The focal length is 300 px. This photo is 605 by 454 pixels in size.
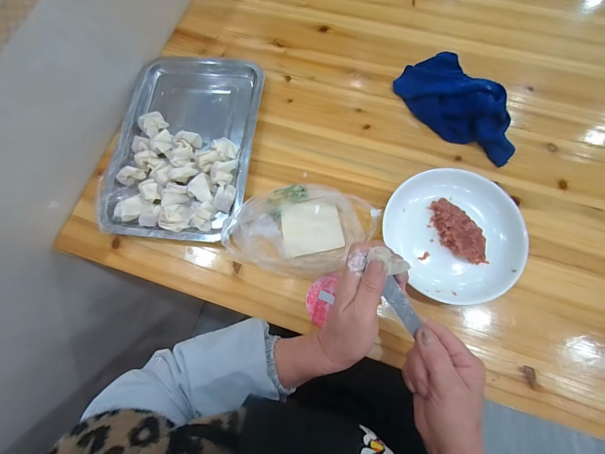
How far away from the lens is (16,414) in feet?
1.421

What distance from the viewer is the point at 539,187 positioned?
1.384ft

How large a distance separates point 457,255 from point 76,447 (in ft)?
1.383

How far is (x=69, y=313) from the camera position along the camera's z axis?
0.488 meters

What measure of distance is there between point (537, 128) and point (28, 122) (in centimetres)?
69.3

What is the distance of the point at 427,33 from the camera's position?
1.683 ft

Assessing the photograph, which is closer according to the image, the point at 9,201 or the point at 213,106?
the point at 9,201

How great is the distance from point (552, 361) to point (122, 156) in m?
0.631

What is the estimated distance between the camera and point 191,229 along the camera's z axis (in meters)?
0.414

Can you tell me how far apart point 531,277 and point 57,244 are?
0.659 meters

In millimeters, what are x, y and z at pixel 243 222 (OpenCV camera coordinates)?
(-79, -6, 397)

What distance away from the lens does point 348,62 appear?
49.9 centimetres

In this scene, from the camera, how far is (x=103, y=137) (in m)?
0.449

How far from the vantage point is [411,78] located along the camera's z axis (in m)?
0.460

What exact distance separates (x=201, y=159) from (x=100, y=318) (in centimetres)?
37.8

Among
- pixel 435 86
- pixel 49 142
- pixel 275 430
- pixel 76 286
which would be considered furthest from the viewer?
pixel 76 286

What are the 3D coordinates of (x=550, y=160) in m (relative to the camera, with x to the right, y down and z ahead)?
(0.368, -0.099, 0.440)

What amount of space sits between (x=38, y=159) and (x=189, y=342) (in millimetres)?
308

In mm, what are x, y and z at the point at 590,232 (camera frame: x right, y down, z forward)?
(390, 7, 400)

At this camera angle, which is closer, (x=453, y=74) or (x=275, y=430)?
(x=275, y=430)

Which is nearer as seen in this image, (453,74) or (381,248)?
(381,248)

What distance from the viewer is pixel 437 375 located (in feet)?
0.879

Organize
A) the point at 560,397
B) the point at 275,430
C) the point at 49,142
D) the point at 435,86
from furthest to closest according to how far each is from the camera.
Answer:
the point at 435,86 > the point at 49,142 > the point at 560,397 > the point at 275,430
